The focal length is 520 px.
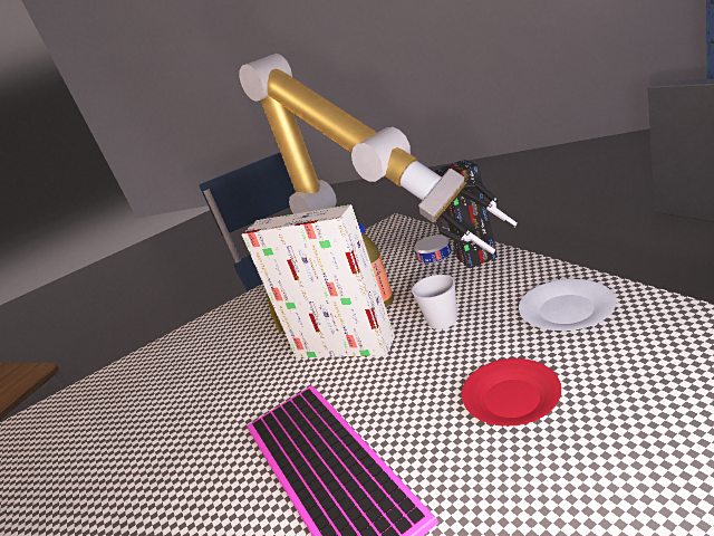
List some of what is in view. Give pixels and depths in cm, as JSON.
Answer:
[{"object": "keyboard", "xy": [335, 472], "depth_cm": 71.8}, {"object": "plate", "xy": [567, 305], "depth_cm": 91.1}, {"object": "can", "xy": [433, 249], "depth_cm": 118.9}, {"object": "box", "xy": [321, 283], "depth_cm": 91.0}]

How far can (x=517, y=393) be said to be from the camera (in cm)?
76.4

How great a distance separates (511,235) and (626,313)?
2033 millimetres

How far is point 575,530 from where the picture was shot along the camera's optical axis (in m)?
0.567

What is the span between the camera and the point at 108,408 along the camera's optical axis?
1078 mm

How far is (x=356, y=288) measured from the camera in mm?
891

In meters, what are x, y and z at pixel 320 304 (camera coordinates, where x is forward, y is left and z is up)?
(0.936, 0.065, -0.065)

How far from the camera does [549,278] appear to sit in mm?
1008

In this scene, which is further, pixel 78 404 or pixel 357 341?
pixel 78 404

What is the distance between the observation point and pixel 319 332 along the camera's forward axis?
973 mm

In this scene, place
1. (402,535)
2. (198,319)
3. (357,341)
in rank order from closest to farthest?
(402,535)
(357,341)
(198,319)

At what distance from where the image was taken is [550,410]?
0.697 metres

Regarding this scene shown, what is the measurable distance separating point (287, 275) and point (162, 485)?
39.4 cm

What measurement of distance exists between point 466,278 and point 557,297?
209 mm

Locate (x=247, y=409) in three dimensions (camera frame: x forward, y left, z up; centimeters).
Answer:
(93.3, 19.8, -25.4)

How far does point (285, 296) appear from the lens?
0.955m

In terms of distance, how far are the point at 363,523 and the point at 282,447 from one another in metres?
0.205

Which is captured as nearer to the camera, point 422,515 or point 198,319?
point 422,515
